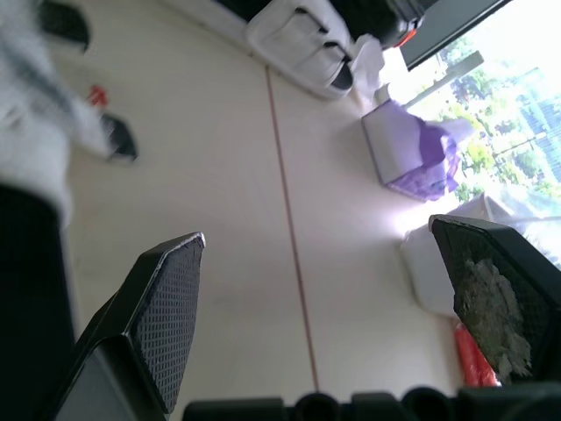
Operator: What depth would a depth sensor at the camera report for the spot at (311, 32)?
A) 34.0 cm
B) 61.8 cm
C) 112.2 cm
D) 203.7 cm
Robot: A
Operator: What depth would a depth sensor at the camera report for the spot at (518, 286)?
A) 6.6 cm
B) 4.3 cm
Robot: A
Operator: Which is more close to camera, the spot at (366, 126) or the spot at (81, 370)?
A) the spot at (81, 370)
B) the spot at (366, 126)
Robot: A
Operator: So how far away from us is the spot at (507, 236) in this picture?
A) 12.5 cm
B) 7.6 cm
Robot: B
